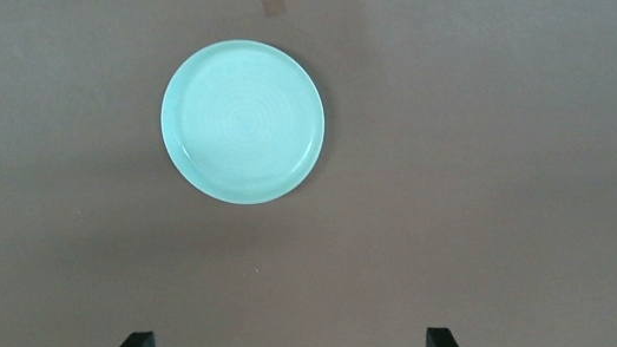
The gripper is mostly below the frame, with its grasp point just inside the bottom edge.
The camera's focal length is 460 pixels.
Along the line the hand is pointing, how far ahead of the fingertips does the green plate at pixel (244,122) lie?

It's 370 millimetres.

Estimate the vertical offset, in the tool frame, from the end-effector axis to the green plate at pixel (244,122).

The gripper should go 80 millimetres up.

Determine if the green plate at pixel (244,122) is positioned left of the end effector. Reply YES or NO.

YES.

